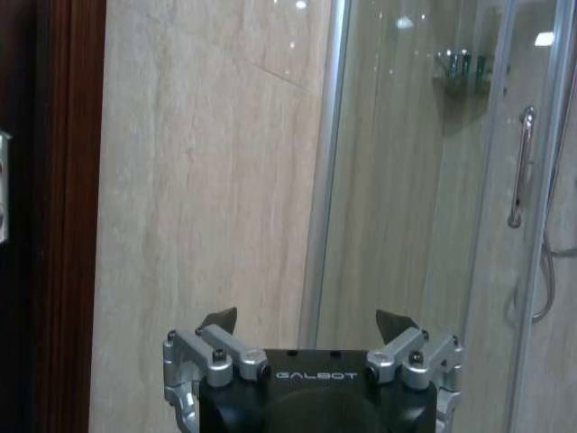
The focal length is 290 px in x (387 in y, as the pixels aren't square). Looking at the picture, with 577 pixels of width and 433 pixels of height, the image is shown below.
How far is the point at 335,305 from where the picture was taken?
0.73 metres

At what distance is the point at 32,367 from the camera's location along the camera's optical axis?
1.418 ft

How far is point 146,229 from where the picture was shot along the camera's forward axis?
0.50 metres

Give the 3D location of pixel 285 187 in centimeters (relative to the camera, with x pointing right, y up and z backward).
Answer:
(-2.0, 5.9, -70.0)

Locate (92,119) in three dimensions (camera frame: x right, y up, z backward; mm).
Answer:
(-291, 109, -419)

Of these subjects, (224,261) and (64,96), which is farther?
(224,261)

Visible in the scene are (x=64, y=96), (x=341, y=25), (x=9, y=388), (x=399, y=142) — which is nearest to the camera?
(x=64, y=96)

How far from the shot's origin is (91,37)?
41.0cm

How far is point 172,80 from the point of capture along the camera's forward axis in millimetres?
507

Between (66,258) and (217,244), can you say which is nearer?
(66,258)

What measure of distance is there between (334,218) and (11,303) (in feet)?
2.08

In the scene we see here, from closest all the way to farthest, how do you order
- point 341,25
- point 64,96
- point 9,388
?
point 64,96 < point 9,388 < point 341,25

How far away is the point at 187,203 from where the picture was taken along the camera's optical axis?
0.55 meters

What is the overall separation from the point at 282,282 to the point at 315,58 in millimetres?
426

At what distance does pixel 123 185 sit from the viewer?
471 millimetres

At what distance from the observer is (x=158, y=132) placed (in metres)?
0.50

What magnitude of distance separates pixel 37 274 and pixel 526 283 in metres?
0.78

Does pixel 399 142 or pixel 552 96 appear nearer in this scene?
pixel 552 96

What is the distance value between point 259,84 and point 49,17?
1.137ft

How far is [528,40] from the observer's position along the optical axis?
1.644ft

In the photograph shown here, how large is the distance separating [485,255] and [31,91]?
2.572 feet

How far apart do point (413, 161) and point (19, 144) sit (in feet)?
2.30

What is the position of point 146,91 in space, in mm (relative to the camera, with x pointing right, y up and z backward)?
(-244, 160, -481)
